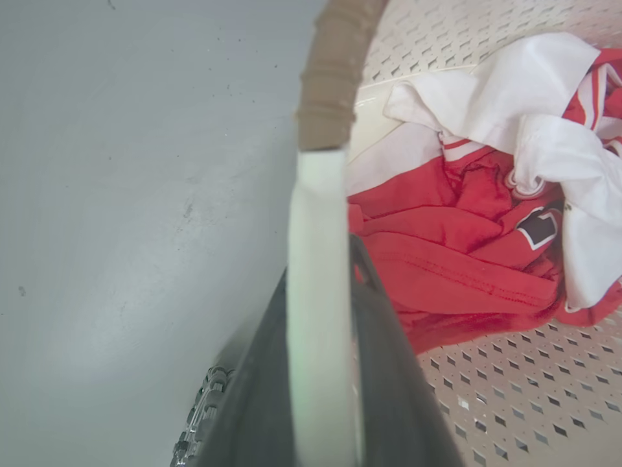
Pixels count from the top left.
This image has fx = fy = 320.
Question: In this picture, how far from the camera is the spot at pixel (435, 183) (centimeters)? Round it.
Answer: 23 centimeters

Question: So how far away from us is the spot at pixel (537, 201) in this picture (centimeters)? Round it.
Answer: 21 centimeters

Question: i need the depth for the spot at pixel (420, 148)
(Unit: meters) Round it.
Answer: 0.23 meters

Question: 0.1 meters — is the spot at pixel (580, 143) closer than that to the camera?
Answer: nope

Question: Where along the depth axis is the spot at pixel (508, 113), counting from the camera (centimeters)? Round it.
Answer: 20 centimeters

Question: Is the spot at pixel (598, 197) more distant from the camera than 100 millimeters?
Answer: yep

